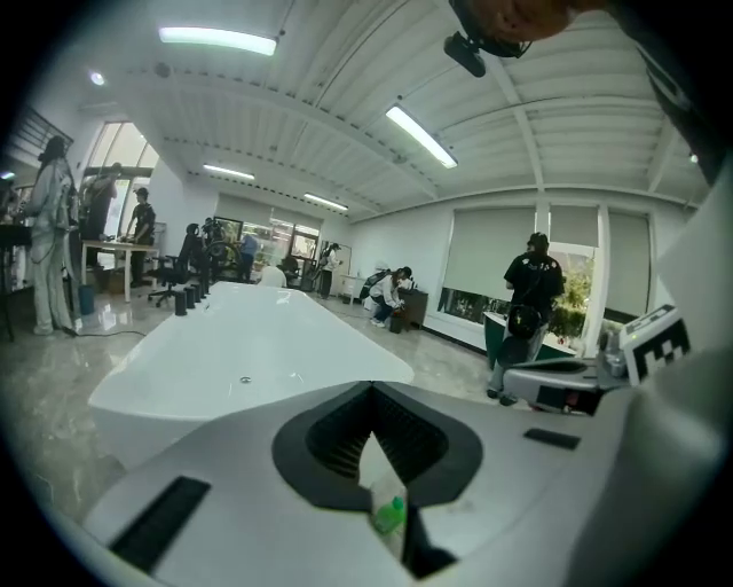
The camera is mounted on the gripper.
Prompt: which of the surface at (443, 163) and the surface at (470, 326) does the camera see from farther away
Response: the surface at (470, 326)

Prompt: i need the depth for the surface at (502, 232)
Response: 249 cm

Prompt: Depth to the surface at (464, 291), please.
Response: 299 cm

Prompt: What is the distance between the camera and the surface at (422, 173)?
Response: 276 cm

